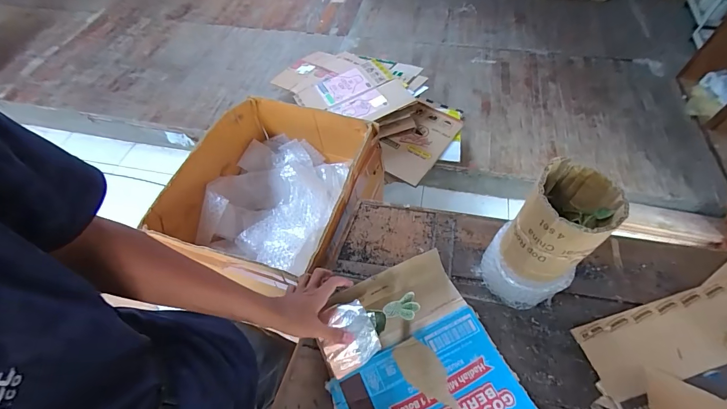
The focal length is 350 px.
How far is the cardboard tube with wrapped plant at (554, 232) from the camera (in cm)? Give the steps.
Endpoints: (602, 173), (504, 303)
Real size ~ 26.0 cm
Apparent size = sqrt((602 - 504)**2 + (303 - 173)**2) = 163 px
Distance = focal length * real size / apparent size = 350 * 26.0 / 163 = 55.8 cm
